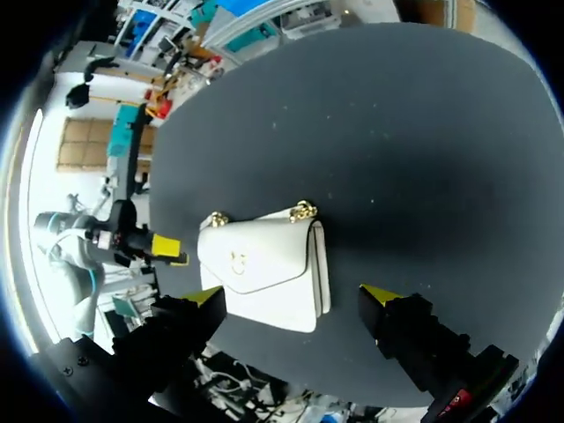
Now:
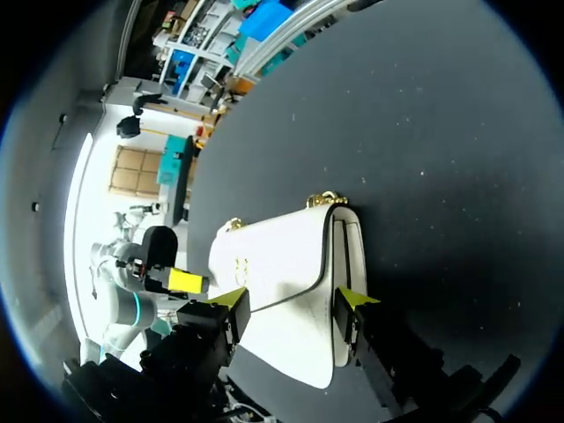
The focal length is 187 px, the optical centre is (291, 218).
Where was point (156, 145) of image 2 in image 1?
[103, 113]
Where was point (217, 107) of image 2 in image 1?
[171, 71]
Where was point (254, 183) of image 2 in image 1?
[230, 177]
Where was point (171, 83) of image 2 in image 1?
[126, 44]
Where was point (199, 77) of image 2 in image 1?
[157, 39]
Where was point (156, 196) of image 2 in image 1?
[104, 168]
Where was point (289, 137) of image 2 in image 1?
[267, 142]
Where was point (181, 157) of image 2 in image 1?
[133, 127]
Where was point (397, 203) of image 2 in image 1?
[352, 217]
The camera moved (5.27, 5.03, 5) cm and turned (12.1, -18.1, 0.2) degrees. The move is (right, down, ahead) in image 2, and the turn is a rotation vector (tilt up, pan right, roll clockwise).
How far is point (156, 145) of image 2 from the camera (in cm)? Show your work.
Match in image 1: (103, 113)
Lens distortion: too large to triangulate
Depth by eye ≈ 237.2 cm
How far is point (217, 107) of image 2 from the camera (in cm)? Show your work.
Match in image 1: (171, 71)
Lens distortion: too large to triangulate
Depth by eye ≈ 156.5 cm
